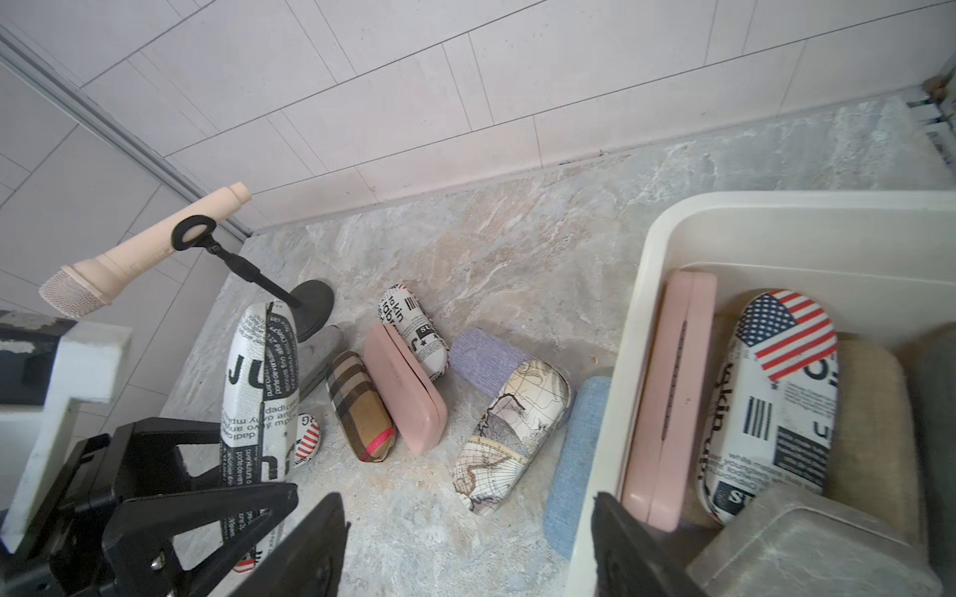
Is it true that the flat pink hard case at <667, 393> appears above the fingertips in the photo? Yes.
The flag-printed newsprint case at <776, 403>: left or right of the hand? Right.
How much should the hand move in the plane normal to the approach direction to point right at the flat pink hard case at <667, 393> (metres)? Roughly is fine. Right: 0.13 metres, down: 0.05 metres.
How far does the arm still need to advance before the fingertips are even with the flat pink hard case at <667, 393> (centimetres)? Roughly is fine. 11 centimetres.
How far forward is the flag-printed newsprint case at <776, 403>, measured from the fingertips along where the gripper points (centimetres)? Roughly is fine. 11 centimetres.
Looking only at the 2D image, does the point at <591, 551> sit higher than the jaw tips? No.
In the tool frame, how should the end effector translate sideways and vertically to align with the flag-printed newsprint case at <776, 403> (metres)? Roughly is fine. Right: 0.20 metres, down: 0.06 metres.
